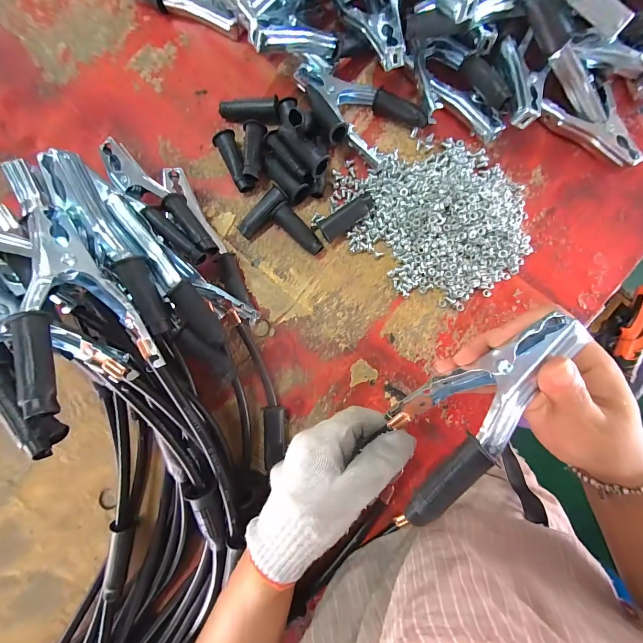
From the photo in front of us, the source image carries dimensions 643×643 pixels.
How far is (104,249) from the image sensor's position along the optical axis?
0.741 ft

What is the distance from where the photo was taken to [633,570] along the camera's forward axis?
24.0 centimetres

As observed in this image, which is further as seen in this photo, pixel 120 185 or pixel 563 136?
pixel 563 136

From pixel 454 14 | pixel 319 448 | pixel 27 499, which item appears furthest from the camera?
pixel 27 499

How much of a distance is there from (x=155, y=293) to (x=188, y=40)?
32.3 cm

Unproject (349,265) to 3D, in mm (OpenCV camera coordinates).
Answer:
(30, -60, 335)

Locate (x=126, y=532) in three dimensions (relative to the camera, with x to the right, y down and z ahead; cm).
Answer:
(-17.8, 19.2, 28.3)

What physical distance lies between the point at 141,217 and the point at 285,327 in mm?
161

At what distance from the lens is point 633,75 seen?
32.1cm

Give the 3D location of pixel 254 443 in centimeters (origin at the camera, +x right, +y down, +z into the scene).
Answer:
(-6.9, 12.4, 31.6)

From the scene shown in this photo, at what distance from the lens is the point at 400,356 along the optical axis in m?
0.326

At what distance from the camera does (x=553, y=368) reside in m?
0.164

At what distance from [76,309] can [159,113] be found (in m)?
0.243

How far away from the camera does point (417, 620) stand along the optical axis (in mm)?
149

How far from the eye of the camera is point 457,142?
1.118ft

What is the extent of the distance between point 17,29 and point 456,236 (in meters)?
0.550

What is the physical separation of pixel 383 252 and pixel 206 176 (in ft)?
0.694

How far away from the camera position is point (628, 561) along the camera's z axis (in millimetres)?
242

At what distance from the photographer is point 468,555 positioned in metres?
0.193

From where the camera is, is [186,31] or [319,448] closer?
[319,448]

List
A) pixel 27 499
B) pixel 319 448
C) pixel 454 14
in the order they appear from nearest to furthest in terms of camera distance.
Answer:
pixel 319 448
pixel 454 14
pixel 27 499

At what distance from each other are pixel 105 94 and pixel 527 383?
1.616 ft
